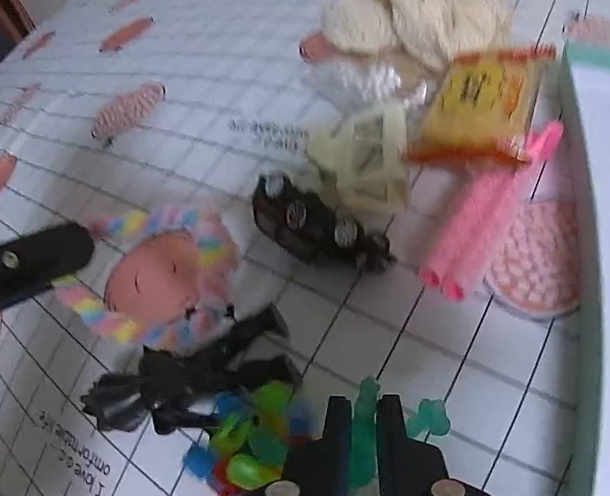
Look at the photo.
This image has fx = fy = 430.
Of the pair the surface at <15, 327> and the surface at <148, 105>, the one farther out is the surface at <148, 105>.
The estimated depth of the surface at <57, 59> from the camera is 488 millimetres.
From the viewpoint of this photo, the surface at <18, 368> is 230 millimetres away.
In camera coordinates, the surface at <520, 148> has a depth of 158 millimetres.
